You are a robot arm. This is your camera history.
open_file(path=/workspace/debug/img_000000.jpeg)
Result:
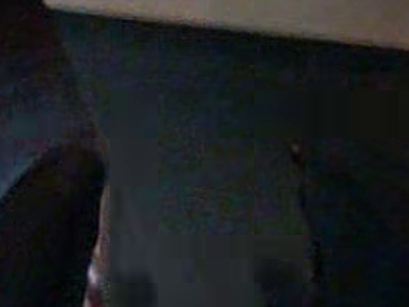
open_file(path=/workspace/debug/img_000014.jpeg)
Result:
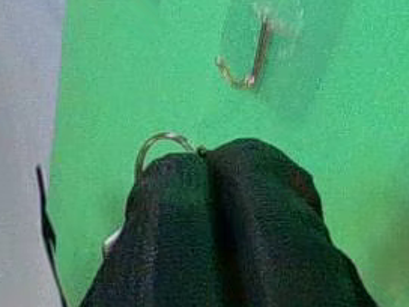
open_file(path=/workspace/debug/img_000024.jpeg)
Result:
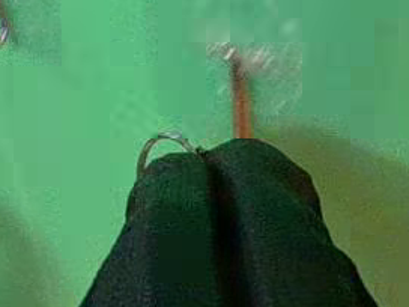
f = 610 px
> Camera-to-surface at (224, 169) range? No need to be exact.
9 cm
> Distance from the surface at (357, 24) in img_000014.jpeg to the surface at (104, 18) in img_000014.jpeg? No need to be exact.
18 cm
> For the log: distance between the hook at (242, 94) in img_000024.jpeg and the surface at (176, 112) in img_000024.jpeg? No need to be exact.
2 cm
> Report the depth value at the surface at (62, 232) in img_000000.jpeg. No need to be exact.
8 cm
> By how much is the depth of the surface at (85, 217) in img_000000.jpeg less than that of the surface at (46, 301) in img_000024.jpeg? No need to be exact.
20 cm
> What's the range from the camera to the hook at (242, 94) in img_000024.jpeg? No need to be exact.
11 cm
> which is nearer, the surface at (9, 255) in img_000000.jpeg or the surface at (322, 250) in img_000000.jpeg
The surface at (9, 255) in img_000000.jpeg
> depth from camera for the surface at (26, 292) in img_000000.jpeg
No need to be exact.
7 cm
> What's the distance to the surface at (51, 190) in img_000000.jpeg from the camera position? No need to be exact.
8 cm
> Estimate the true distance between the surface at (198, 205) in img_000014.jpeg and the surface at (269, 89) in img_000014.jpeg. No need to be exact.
12 cm
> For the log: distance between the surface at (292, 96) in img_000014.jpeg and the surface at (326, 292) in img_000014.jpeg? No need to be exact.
12 cm
